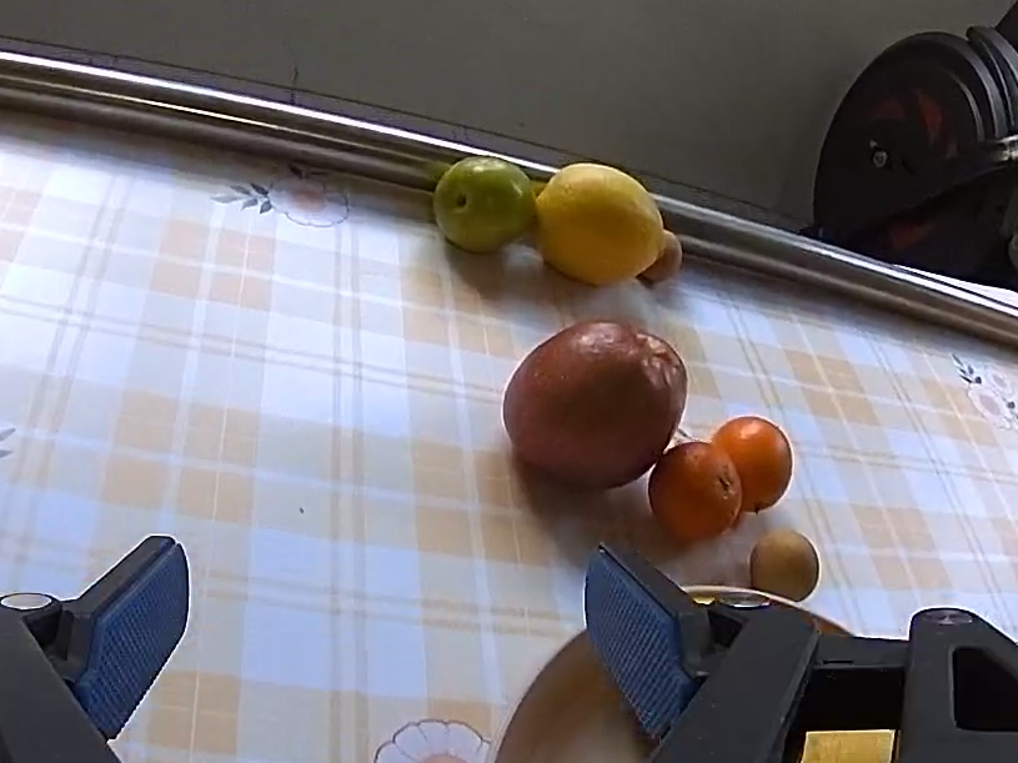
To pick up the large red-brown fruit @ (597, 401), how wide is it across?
Best guess: 6 centimeters.

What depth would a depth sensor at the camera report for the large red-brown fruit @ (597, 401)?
It's roughly 32 centimeters from the lens.

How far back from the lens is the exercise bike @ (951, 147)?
Depth: 116 centimeters.

